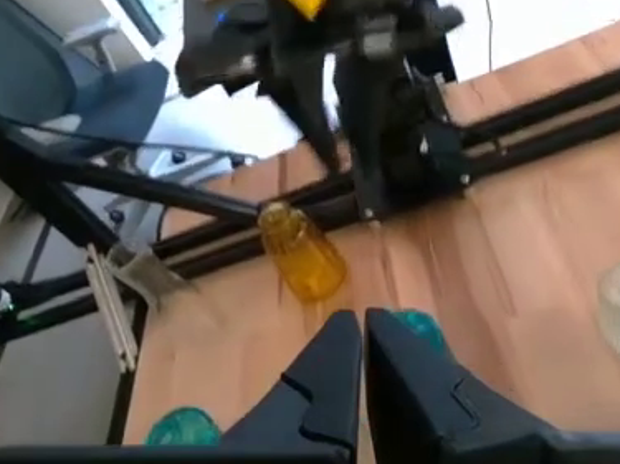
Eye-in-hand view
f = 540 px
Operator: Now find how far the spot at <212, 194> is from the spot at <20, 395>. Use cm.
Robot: Approx. 183.4 cm
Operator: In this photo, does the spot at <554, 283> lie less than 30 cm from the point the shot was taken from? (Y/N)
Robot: N
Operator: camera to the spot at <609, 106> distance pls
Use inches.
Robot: Approx. 22.4 in
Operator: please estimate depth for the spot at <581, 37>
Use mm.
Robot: Approx. 659 mm
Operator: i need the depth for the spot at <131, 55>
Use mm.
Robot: Approx. 2194 mm
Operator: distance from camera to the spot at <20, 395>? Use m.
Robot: Approx. 1.999 m
